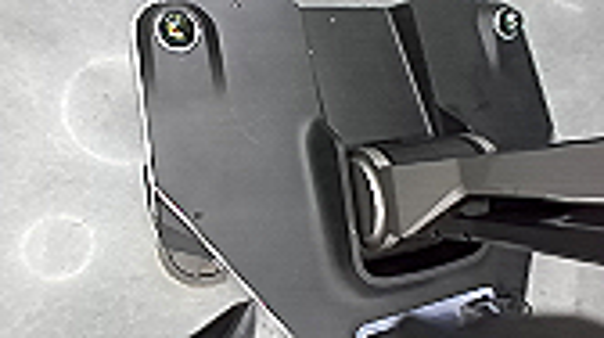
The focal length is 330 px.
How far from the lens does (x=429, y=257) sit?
44.6cm

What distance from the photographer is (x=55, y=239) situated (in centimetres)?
63.0

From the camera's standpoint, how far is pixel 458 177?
0.985ft

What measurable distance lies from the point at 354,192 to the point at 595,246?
0.216 metres

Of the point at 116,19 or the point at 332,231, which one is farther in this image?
the point at 116,19

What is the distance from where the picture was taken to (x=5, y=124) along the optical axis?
2.022ft

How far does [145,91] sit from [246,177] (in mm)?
160

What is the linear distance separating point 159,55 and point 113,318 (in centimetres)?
54.2

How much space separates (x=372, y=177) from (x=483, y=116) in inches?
11.22

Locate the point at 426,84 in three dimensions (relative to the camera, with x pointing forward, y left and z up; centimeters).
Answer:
(52.3, -19.9, 13.6)

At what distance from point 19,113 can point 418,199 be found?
730mm

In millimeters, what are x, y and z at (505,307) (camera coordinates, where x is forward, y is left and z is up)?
(476, -297, -202)

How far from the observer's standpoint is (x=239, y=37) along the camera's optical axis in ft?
1.436

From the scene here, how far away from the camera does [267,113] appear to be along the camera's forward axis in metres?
0.428

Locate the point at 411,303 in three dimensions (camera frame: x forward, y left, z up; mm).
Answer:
(429, -144, -177)

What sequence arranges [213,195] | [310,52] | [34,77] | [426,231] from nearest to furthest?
[426,231], [213,195], [310,52], [34,77]

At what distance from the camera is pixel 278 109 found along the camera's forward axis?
1.417 ft

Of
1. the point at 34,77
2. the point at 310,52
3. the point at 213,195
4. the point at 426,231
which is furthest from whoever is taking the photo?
the point at 34,77

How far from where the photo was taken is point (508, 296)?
482mm

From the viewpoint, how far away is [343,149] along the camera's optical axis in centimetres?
39.3

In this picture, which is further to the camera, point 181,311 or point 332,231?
point 181,311

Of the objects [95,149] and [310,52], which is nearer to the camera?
[310,52]

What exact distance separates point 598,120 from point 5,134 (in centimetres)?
158.9
